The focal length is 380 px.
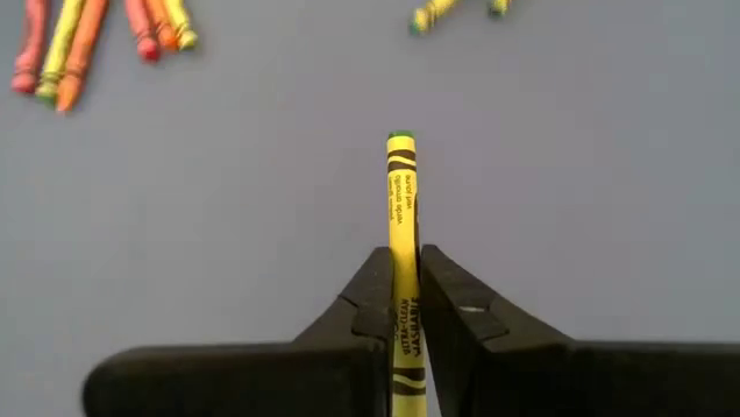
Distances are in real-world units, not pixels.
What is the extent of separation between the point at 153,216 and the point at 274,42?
11.1cm

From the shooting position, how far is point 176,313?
0.186 metres

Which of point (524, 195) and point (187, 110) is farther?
point (187, 110)

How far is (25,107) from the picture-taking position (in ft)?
0.692

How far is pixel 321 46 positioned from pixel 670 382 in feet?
0.662

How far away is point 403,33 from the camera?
0.648 ft

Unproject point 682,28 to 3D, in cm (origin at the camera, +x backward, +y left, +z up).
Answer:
(-18.5, -15.4, 8.9)

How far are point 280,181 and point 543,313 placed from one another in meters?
0.139

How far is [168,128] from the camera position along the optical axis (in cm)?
20.1

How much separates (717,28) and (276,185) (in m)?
0.230

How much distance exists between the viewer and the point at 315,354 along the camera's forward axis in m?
0.036

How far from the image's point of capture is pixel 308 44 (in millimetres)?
201

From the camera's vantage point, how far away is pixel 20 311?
0.193 meters

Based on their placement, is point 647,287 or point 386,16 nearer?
point 647,287

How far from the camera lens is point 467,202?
18.2cm

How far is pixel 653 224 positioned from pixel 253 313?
0.191m

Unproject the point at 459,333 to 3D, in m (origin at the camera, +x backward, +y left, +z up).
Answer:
(-0.070, -0.016, -0.023)

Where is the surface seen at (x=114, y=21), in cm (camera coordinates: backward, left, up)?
(-21.4, 14.6, 10.6)

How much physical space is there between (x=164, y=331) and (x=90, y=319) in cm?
4.0

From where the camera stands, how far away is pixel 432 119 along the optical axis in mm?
189

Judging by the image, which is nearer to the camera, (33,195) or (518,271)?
(518,271)
